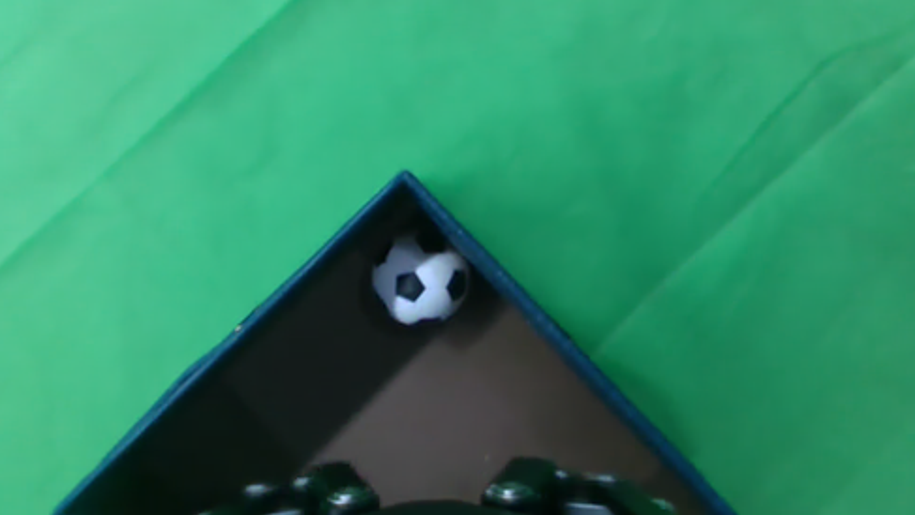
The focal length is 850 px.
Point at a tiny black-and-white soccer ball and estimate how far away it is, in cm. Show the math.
Location: (421, 273)
Endpoints: (387, 251), (454, 311)
Span in pixels = sqrt((454 - 387)^2 + (311 - 251)^2) = 90 px
Physical span: about 3.1 cm
Distance from the camera = focal length * physical span / span in pixels = 850 * 3.1 / 90 = 29.3 cm
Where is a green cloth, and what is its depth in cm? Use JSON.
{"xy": [705, 96], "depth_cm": 33.3}
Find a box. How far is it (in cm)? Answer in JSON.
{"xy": [329, 384], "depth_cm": 32.3}
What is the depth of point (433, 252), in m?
0.291
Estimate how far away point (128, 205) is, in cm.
32.9
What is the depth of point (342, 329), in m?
0.324
